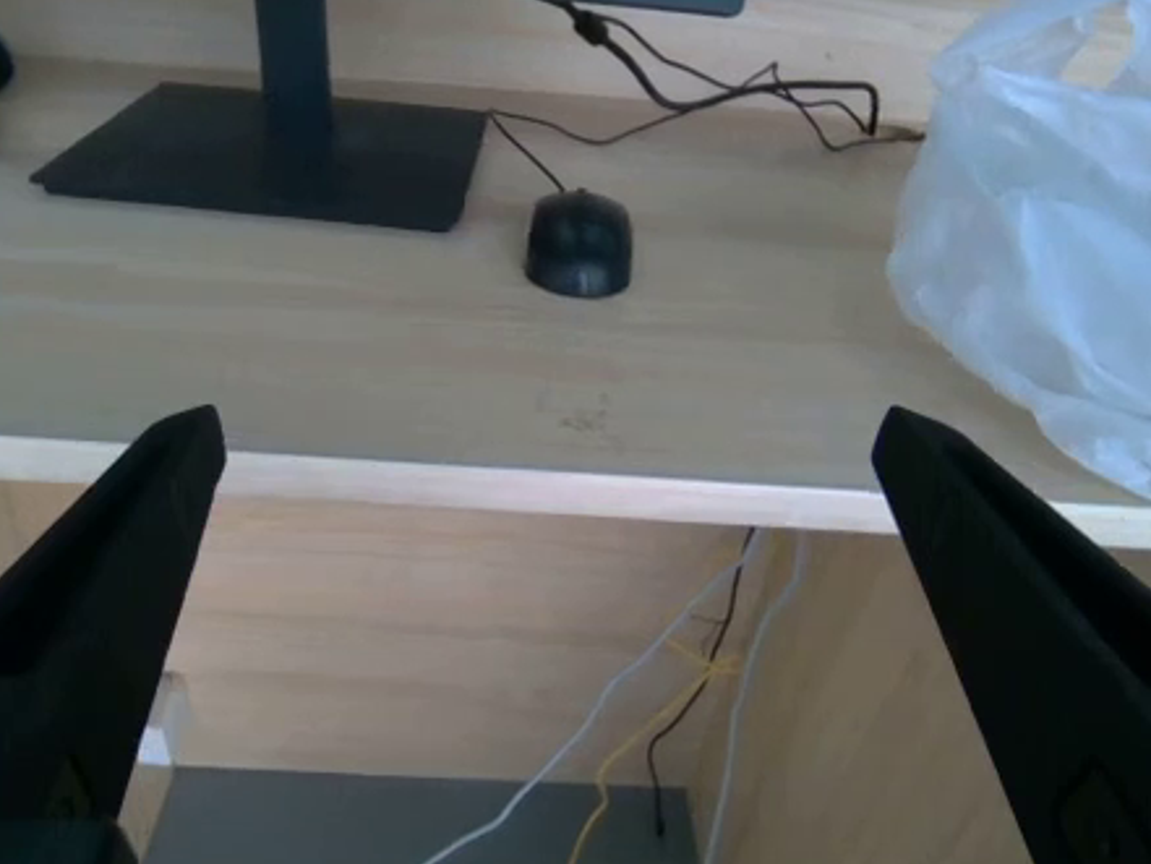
In reality, the mouse is 2.0 in wide.
